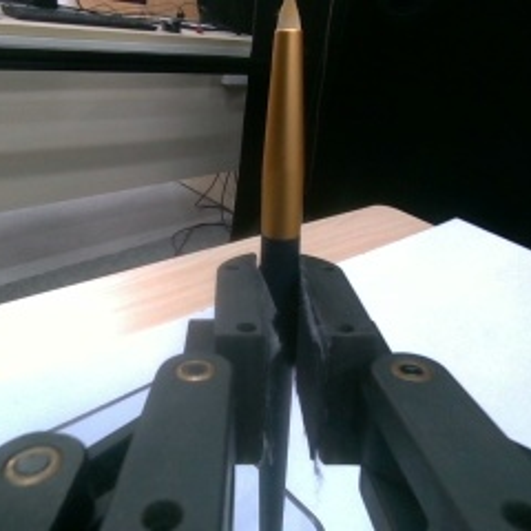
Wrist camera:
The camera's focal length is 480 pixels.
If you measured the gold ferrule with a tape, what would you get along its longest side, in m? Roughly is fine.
about 0.04 metres

